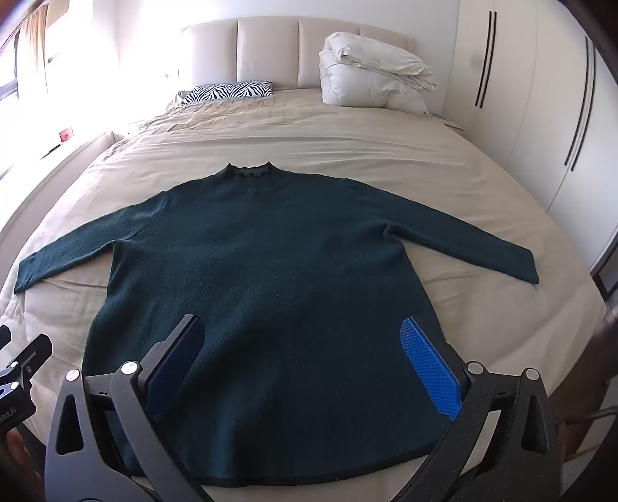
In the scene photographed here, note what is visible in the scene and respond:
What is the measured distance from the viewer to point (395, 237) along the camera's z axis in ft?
1.231

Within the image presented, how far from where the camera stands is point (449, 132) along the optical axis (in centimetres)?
97.8

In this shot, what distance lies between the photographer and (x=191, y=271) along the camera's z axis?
302mm

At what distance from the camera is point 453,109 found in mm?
1667

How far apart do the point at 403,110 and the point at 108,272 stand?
1479 millimetres

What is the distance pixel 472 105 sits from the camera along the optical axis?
4.695 feet

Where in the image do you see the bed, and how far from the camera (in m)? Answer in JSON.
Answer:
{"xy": [309, 131], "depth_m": 0.741}

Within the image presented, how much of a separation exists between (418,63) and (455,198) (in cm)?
104.2

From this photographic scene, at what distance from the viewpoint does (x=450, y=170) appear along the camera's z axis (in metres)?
0.610

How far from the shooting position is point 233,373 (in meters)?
0.214

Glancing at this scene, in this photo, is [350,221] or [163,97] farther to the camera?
[163,97]

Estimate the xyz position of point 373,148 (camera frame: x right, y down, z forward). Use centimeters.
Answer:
(21.7, -30.8, 65.9)

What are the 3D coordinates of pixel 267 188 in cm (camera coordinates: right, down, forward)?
(-6.9, -11.9, 45.2)

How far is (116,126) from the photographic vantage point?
1.302 meters

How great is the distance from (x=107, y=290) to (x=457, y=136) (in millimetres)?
1467

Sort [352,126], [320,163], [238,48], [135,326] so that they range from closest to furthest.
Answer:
[135,326] → [320,163] → [352,126] → [238,48]

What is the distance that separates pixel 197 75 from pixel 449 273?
199.2 cm

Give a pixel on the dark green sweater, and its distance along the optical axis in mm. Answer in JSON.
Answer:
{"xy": [270, 278], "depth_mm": 302}

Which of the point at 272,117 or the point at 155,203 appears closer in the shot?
the point at 155,203
